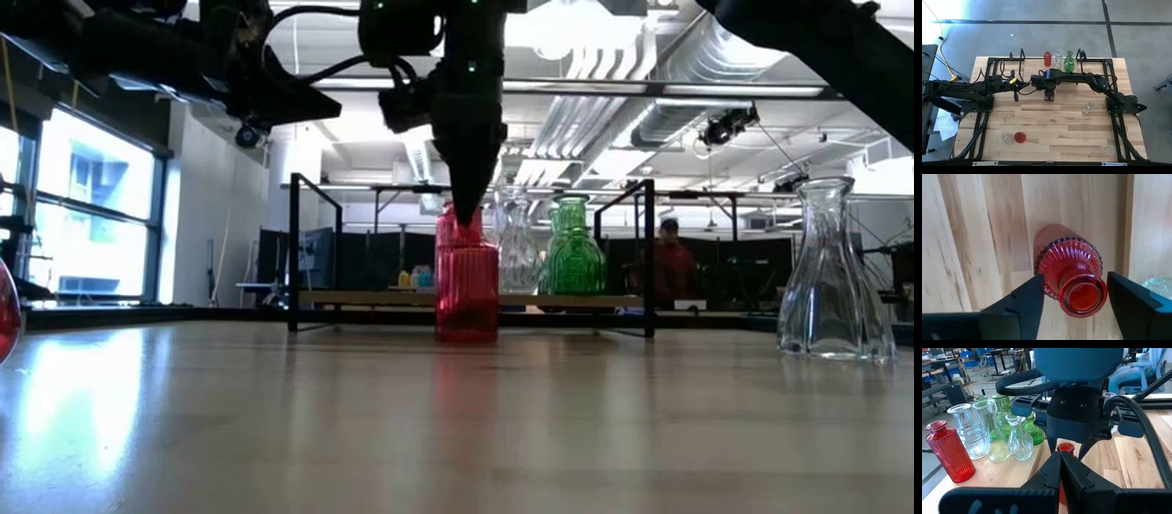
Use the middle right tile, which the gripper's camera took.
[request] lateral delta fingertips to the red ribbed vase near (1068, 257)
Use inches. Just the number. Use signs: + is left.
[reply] 0.2
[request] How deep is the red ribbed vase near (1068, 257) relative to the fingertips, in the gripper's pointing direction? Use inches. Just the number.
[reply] 0.4
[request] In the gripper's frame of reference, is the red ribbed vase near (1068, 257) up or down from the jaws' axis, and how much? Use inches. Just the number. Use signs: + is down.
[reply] -0.5
